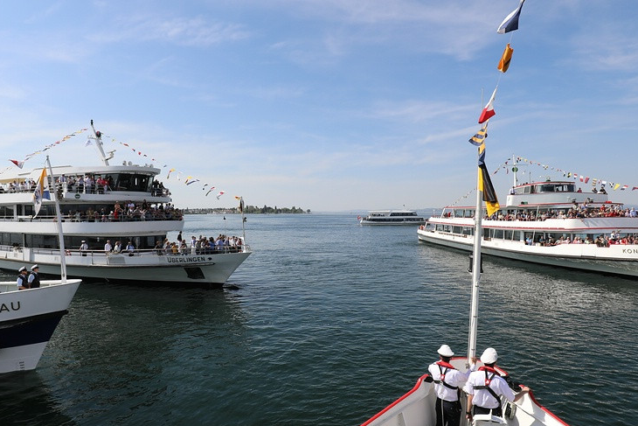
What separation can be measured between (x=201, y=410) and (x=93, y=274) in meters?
18.7

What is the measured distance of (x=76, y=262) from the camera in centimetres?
2308

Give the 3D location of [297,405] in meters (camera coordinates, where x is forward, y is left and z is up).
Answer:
(10.13, 0.63, -5.24)

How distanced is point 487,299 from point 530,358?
9689mm

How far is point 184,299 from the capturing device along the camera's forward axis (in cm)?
2134

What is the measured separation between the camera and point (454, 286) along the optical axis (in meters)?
28.1

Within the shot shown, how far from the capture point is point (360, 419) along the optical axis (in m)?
9.49

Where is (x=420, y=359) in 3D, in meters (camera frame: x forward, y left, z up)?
(13.85, -3.50, -5.22)

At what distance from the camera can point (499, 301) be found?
76.5 feet

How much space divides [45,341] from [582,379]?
670 inches

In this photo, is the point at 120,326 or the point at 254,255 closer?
the point at 120,326

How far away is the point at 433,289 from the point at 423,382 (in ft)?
63.8

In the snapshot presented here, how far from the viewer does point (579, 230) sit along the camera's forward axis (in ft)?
111

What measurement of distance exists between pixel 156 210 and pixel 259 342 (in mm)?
14817

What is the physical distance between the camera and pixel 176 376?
38.5ft

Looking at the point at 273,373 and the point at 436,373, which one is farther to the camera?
the point at 273,373

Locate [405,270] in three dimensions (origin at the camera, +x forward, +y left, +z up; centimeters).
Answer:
(3506, -746, -530)

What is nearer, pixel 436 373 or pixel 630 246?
pixel 436 373

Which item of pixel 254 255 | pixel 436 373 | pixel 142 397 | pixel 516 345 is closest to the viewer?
pixel 436 373

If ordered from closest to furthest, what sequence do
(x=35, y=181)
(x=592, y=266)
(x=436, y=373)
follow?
1. (x=436, y=373)
2. (x=35, y=181)
3. (x=592, y=266)

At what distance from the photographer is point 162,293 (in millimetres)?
22344

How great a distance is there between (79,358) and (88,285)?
43.0 feet

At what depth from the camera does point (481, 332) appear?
1708 centimetres
